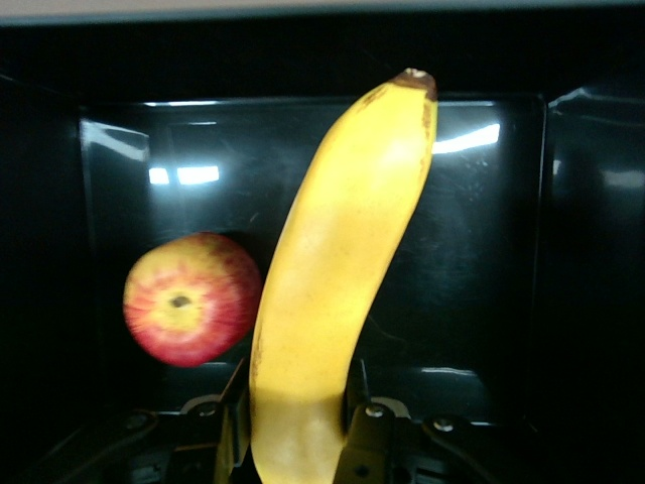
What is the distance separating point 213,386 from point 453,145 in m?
0.228

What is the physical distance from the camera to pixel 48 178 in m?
0.228

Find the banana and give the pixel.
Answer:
(343, 261)

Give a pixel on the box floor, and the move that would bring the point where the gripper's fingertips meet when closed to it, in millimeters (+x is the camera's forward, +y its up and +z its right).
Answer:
(484, 252), offset (87, 58, 112)

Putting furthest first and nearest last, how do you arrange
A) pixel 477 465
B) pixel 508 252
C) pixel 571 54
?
pixel 508 252, pixel 571 54, pixel 477 465

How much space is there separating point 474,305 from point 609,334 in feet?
0.259

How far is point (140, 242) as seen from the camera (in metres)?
0.264

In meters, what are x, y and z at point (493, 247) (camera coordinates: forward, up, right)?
(0.250, -0.001, 0.108)

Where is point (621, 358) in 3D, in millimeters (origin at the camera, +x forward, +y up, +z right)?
(181, -52, 138)

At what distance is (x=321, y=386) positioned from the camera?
0.123m

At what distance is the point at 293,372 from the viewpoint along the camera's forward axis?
12.2 cm

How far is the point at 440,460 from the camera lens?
10.2 centimetres

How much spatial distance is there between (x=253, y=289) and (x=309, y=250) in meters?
0.112

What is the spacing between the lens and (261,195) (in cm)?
25.6

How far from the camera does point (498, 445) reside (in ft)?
0.333

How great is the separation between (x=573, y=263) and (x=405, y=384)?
0.130 meters

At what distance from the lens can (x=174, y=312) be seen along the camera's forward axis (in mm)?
200

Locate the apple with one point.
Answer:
(188,298)

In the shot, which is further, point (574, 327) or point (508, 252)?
point (508, 252)

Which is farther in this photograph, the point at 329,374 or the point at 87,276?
the point at 87,276
